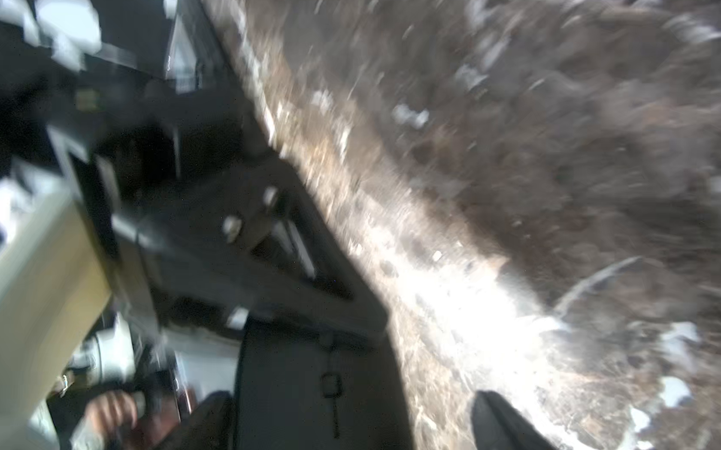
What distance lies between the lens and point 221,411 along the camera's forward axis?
3.25 inches

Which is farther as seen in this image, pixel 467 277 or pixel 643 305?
pixel 467 277

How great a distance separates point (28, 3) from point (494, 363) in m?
0.709

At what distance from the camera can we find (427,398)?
208 millimetres

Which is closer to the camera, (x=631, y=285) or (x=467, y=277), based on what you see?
(x=631, y=285)

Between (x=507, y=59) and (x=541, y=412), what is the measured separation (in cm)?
18.8

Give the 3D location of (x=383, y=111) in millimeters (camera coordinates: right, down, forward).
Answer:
(18, -82, 232)

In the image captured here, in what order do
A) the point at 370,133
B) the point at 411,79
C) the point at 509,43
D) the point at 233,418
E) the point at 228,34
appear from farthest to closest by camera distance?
the point at 228,34 → the point at 370,133 → the point at 411,79 → the point at 509,43 → the point at 233,418

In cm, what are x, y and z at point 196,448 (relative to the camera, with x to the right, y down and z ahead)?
(-4.2, 5.3, 6.9)

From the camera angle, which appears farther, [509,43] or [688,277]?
[509,43]

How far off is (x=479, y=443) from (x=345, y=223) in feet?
0.624

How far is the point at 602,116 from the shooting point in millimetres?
146

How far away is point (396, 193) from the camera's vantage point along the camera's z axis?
0.739 ft

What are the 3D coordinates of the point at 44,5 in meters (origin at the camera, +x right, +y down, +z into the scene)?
(-0.461, -0.297, 0.416)

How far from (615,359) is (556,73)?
0.138 metres

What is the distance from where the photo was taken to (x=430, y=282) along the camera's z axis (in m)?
0.207

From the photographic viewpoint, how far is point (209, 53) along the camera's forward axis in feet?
1.436

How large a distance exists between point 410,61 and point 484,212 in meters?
0.116

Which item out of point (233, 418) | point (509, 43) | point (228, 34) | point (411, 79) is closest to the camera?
point (233, 418)

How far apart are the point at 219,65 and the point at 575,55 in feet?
1.408

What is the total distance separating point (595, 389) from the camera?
5.79 inches

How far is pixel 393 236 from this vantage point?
8.94 inches

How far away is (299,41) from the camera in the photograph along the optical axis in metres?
0.299
